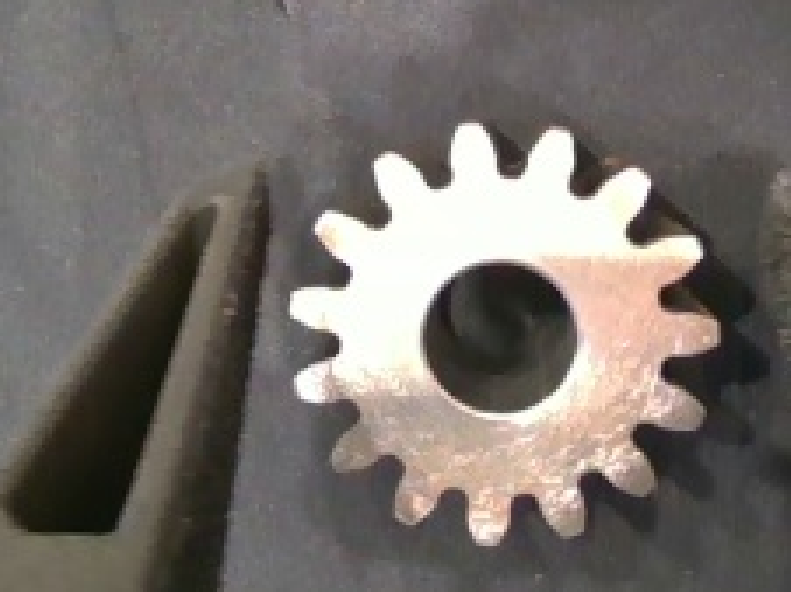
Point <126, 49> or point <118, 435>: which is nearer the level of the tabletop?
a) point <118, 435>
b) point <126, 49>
b
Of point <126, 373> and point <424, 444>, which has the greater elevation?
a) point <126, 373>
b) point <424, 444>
a
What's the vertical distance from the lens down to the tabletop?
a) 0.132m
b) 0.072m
a
